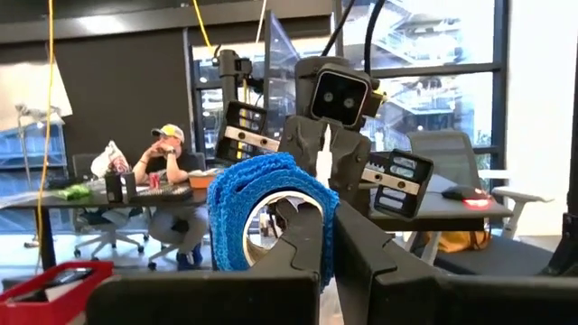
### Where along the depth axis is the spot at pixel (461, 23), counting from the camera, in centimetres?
301 centimetres

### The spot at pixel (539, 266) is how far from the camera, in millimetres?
1171 millimetres

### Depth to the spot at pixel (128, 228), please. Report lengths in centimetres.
284 centimetres

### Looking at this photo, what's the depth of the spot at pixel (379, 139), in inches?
127 inches

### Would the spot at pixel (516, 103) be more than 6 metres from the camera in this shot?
Nope

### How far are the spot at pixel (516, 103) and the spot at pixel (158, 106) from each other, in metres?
3.53 metres

